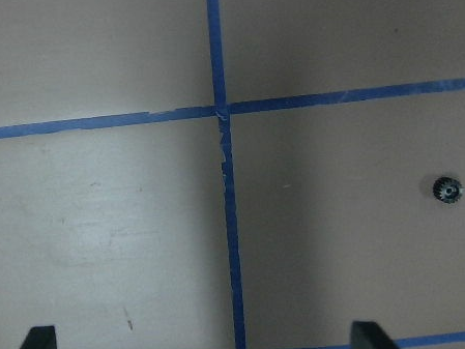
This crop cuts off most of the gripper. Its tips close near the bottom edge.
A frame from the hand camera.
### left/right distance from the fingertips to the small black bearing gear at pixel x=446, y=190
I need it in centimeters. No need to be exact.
right: 24cm

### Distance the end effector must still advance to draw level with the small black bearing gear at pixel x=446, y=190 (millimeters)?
262mm

